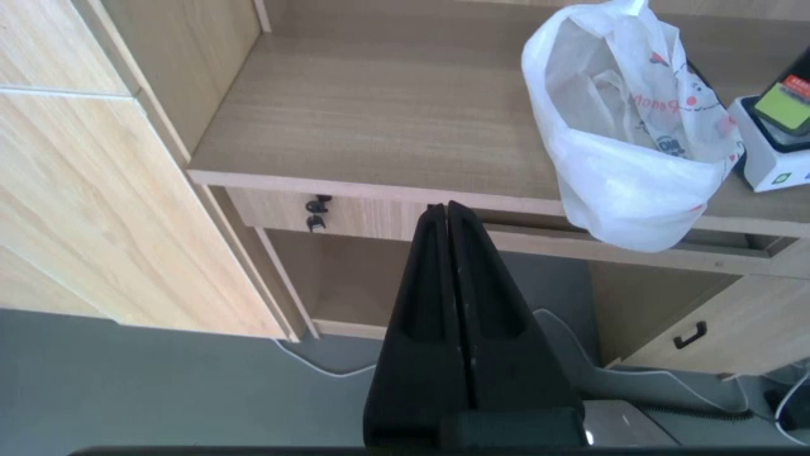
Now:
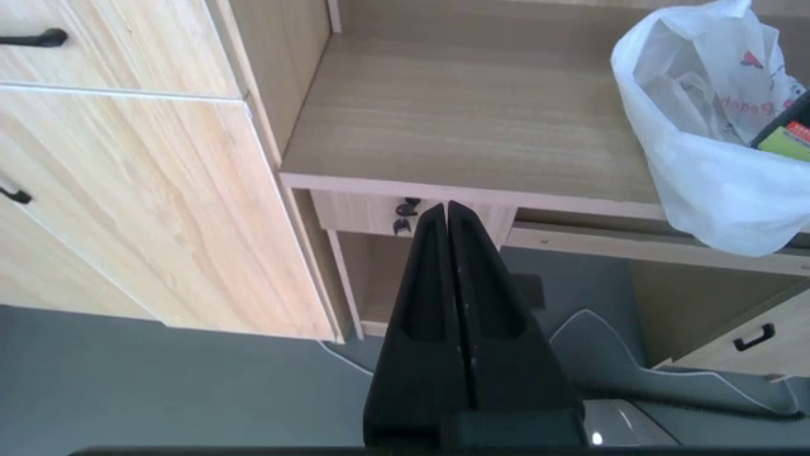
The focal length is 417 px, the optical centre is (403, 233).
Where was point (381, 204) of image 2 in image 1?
[294, 201]
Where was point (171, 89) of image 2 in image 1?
[60, 85]
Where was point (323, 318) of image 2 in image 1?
[268, 315]
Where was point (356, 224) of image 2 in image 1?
[276, 221]
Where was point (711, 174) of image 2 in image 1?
[597, 169]
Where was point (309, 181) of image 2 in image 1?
[221, 178]
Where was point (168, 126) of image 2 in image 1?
[68, 122]
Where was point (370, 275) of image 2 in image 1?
[324, 274]
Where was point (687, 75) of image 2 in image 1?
[606, 73]
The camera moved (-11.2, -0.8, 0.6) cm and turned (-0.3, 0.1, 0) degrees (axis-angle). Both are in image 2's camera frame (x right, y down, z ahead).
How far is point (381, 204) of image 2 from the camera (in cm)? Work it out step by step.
Same point in image 1: (294, 201)
Lens distortion: small
With the camera's turn undone = (294, 201) rotated by (0.3, -0.1, 0) degrees = (293, 199)
Parallax in x = 293 - 381 = -88 px
Pixels from centre = 293 - 403 = -110 px
Depth = (focal length × move right - pixels from centre × move ahead) / parallax = (417 × (-11.2) - (-110) × 0.6) / (-88) = (-4670.4 - (-66)) / (-88) = -4604.4 / (-88) = 52.3 cm
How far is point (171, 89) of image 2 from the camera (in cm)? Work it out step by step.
Same point in image 1: (60, 85)
Lens distortion: small
With the camera's turn undone = (60, 85) rotated by (0.3, -0.1, 0) degrees = (58, 82)
Parallax in x = 58 - 171 = -113 px
Pixels from centre = 58 - 403 = -345 px
Depth = (focal length × move right - pixels from centre × move ahead) / parallax = (417 × (-11.2) - (-345) × 0.6) / (-113) = (-4670.4 - (-207)) / (-113) = -4463.4 / (-113) = 39.5 cm
